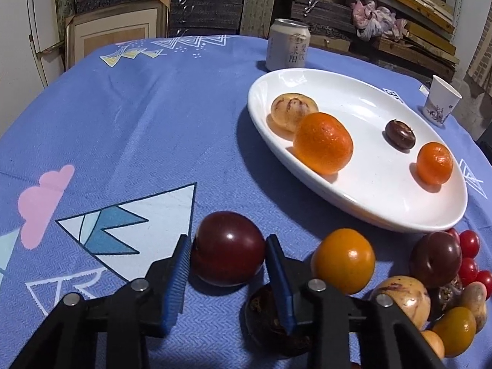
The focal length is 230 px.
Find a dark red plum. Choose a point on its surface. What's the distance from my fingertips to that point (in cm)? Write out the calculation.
Where the fingertips would meet: pixel (226, 245), depth ≈ 13.1 cm
Dark red plum: pixel (227, 253), depth ≈ 10.4 cm
Ahead = object depth - fingertip depth = 10.4 - 13.1 = -2.7 cm
Right of the fingertips ≈ 0.1 cm
Down from the fingertips ≈ -0.3 cm
Total distance = √(ahead² + right² + down²) = √((-2.7)² + 0.1² + (-0.3)²) = 2.7 cm
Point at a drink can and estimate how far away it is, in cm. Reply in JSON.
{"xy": [287, 46], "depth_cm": 29.0}
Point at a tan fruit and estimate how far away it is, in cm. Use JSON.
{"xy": [293, 111], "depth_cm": 18.2}
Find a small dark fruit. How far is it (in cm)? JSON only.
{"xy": [399, 134], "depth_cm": 20.6}
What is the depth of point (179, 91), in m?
0.271
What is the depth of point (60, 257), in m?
0.123
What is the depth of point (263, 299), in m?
0.103
